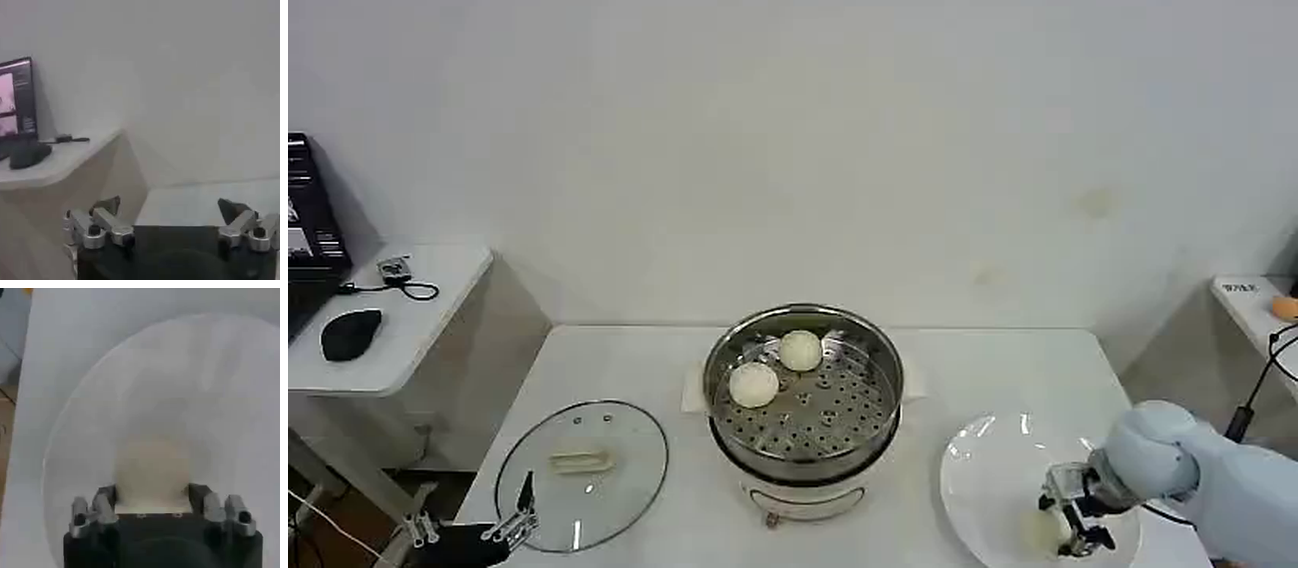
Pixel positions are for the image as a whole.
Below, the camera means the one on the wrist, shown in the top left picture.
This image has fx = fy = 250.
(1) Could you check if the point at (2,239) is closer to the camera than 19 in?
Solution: No
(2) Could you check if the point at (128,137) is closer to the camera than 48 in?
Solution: Yes
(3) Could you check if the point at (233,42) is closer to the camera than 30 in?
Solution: Yes
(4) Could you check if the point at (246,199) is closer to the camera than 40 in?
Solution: Yes
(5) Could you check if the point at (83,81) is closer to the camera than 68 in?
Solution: Yes
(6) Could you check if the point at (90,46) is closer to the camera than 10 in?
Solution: No
